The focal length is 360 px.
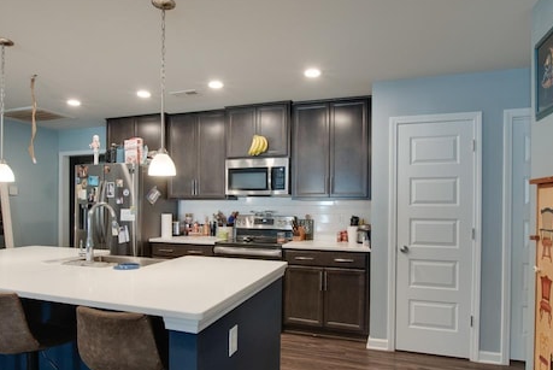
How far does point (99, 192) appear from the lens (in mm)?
4175

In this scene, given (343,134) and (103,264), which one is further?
(343,134)

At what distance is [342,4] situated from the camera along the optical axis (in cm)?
216

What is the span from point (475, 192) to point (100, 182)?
12.7 ft

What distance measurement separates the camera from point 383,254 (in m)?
3.32

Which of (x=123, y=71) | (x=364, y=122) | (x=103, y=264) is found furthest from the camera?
(x=364, y=122)

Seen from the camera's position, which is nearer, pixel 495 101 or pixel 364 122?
pixel 495 101

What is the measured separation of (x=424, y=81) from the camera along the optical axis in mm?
3332

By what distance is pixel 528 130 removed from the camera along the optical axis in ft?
10.2

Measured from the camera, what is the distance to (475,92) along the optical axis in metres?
3.22

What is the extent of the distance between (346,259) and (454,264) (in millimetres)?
928

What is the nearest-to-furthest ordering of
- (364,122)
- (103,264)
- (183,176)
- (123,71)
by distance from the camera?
(103,264) → (123,71) → (364,122) → (183,176)

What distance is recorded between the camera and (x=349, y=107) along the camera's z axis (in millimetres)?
3867

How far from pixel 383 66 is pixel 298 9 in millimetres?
1154

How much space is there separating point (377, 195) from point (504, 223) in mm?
1026

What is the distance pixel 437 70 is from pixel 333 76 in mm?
857

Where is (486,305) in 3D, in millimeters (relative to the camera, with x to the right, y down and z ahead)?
(1768, 1025, 3083)

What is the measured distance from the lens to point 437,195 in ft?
10.6

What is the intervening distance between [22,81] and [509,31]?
12.9 ft

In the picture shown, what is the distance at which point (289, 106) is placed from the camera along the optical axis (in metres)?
4.04

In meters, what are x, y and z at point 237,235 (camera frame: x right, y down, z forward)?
(-0.48, 0.62, 4.39)

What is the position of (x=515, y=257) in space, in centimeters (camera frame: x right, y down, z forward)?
(196, 60, 304)

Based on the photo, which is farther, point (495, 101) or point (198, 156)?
point (198, 156)
